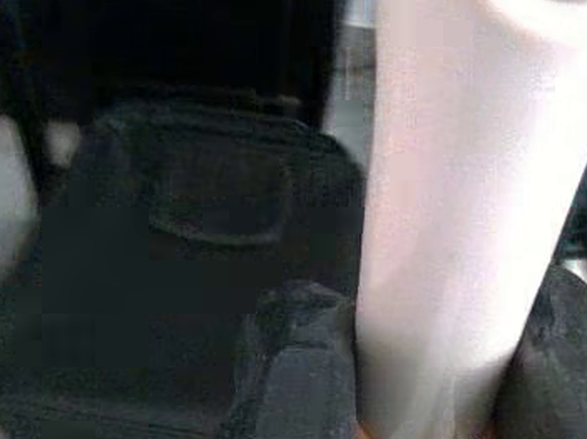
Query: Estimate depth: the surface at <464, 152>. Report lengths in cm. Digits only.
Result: 6
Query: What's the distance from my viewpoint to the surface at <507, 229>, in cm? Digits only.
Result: 7
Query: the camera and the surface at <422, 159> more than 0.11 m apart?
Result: no
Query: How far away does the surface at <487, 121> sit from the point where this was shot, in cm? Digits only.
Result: 6
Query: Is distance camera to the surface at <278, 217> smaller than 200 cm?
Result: yes
